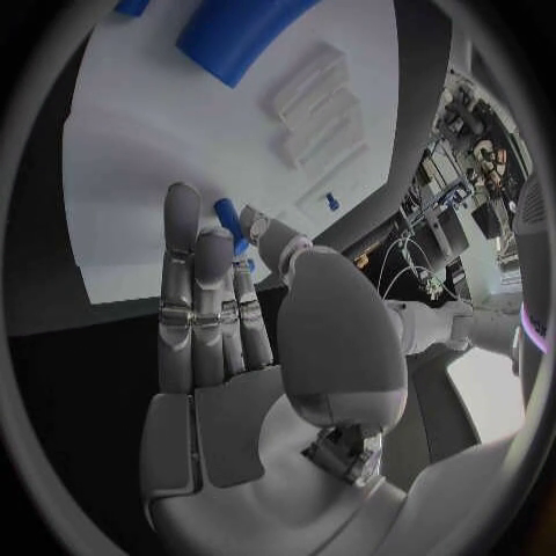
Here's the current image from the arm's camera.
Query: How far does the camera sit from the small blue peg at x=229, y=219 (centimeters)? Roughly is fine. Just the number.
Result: 12
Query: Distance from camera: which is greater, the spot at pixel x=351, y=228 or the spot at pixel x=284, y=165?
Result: spot at pixel x=351, y=228
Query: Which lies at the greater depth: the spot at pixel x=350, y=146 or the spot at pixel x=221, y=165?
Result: spot at pixel x=350, y=146
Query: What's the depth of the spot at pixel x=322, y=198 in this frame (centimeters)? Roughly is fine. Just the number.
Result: 21
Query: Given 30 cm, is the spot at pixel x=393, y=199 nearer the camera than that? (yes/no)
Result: no
